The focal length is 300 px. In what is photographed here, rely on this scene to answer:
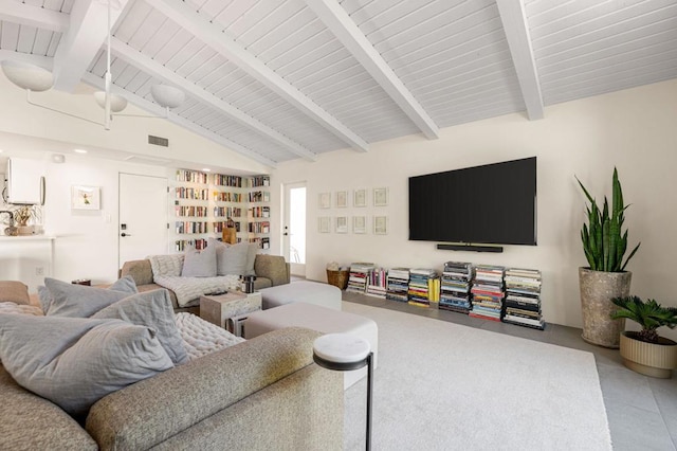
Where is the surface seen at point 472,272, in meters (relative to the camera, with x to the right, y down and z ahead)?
(1.74, 0.61, 3.93)

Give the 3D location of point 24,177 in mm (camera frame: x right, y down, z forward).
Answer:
(-4453, -683, 4293)

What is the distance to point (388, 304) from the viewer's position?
166 inches

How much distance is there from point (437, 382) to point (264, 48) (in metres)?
3.55

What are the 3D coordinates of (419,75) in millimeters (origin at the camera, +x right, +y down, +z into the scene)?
(877, -1622, 3277)

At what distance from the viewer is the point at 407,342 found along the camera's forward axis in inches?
111

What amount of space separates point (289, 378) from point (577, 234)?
138 inches

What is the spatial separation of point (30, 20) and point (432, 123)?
4.40m

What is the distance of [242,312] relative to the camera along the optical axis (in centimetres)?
263

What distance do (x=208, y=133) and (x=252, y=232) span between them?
7.84 feet

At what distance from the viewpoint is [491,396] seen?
6.39 ft

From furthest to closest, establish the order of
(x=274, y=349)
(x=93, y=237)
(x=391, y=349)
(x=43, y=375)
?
1. (x=93, y=237)
2. (x=391, y=349)
3. (x=274, y=349)
4. (x=43, y=375)

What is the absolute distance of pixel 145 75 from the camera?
4160mm

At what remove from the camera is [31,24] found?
116 inches

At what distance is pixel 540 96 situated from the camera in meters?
3.15

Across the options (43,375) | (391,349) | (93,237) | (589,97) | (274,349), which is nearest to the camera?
(43,375)

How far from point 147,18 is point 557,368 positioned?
5.03m

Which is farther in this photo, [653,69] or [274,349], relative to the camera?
[653,69]

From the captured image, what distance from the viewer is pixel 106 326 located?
0.96 meters

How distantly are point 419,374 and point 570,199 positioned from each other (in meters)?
2.59

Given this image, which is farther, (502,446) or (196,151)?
(196,151)

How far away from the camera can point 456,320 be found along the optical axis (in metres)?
3.49

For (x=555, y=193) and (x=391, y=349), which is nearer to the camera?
(x=391, y=349)
